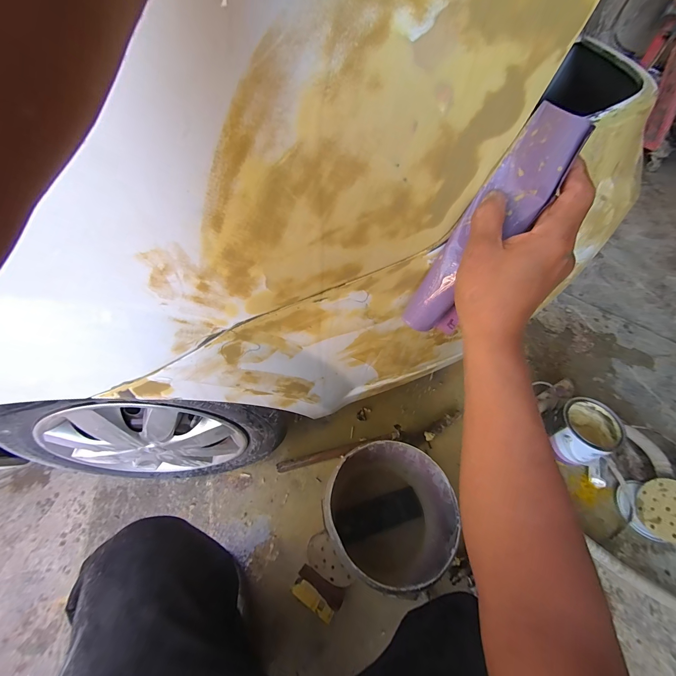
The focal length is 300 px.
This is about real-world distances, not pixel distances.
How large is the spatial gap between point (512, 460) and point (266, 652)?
77.8 centimetres

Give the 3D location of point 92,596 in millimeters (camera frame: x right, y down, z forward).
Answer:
(-279, 292, 335)

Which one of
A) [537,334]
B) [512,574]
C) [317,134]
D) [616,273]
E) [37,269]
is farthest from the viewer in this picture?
[616,273]

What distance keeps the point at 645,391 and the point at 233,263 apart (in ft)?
4.60

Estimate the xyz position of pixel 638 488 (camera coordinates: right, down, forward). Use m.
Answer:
(0.829, 0.415, 0.815)

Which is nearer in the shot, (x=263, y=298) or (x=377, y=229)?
(x=377, y=229)

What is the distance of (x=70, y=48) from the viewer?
0.272 ft

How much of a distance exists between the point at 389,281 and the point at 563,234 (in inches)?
6.56

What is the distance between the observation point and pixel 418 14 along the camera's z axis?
182mm

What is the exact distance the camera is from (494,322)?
0.821 feet

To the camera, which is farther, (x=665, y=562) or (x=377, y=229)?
(x=665, y=562)

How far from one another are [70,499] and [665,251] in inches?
105.80

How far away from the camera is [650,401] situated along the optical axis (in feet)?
3.29

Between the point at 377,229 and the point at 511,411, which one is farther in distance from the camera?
the point at 377,229

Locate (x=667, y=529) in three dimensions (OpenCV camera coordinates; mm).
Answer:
(811, 472, 727)

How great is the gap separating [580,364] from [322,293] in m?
1.18

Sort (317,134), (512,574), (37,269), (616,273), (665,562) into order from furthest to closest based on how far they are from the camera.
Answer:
(616,273)
(665,562)
(37,269)
(512,574)
(317,134)

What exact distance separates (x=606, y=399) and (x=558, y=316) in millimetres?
368

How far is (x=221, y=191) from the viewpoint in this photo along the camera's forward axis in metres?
0.23

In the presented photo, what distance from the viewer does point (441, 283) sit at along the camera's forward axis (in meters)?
0.34

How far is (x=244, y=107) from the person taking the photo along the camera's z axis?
0.20 m

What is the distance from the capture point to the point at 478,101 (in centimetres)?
22.4

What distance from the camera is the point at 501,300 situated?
245mm
